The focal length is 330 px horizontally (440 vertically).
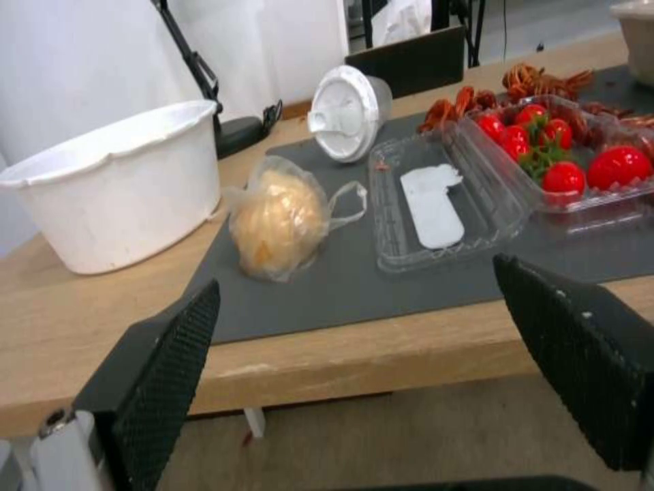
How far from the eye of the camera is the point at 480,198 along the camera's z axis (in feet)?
0.918

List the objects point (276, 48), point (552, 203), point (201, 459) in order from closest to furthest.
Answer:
point (552, 203), point (276, 48), point (201, 459)

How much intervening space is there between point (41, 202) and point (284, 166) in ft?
0.772

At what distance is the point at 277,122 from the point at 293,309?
22.92 inches

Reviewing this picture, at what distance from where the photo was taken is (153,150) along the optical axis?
32.6 cm

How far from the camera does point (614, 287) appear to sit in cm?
19.2

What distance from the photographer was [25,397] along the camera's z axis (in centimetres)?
24.2

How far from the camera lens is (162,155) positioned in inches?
13.17

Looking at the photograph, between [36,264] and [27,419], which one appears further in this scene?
[36,264]

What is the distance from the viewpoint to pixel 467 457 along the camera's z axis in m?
0.955

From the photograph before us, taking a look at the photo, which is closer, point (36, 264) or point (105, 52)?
point (36, 264)

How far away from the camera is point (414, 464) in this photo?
97.3 cm

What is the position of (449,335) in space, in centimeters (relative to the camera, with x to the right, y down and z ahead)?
(7.2, 3.7, 19.5)

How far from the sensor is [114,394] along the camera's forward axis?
69mm

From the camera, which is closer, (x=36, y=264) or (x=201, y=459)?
(x=36, y=264)

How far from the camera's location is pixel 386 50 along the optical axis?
0.643 meters

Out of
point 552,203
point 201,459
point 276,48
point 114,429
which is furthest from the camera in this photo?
point 201,459

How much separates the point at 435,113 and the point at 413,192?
14.8 cm

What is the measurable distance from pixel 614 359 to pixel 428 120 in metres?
0.420

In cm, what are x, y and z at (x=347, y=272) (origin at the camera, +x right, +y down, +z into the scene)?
(1.6, 1.3, 26.3)

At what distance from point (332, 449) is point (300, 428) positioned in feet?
0.451

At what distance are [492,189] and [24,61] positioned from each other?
1.059 metres

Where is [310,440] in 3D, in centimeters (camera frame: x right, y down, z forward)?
(-5.5, 47.1, 109.9)
